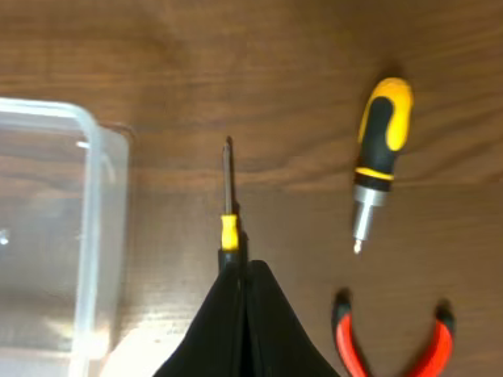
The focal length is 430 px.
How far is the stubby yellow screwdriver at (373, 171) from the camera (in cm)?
29.9
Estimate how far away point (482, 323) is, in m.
0.30
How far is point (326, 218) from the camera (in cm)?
30.3
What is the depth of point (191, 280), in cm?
30.3
